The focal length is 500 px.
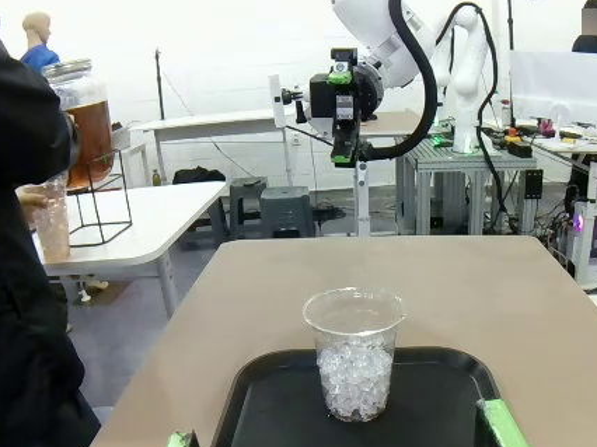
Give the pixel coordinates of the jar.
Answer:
(87, 125)

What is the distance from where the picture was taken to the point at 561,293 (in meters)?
0.666

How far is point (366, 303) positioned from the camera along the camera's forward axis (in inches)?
18.17

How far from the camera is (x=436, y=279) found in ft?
2.409

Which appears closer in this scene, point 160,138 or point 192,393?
point 192,393

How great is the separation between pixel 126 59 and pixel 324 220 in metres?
2.157

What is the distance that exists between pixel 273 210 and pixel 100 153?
176.2 cm

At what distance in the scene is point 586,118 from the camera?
7.069 feet

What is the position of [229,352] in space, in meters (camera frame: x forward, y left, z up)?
(0.575, 0.083, -0.149)

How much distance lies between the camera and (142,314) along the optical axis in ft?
8.643

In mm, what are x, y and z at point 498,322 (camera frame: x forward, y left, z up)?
(601, -255, -123)

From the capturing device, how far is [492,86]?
2439 mm

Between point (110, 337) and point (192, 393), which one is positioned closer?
point (192, 393)

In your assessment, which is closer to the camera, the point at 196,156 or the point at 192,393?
the point at 192,393

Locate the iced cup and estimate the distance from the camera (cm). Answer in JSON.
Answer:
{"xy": [355, 356], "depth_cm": 40.8}

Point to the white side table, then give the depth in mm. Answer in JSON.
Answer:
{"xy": [143, 216], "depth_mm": 1133}

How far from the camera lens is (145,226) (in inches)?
41.66

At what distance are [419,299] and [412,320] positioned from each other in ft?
0.204

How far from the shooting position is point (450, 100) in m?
2.545

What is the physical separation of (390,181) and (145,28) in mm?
2381
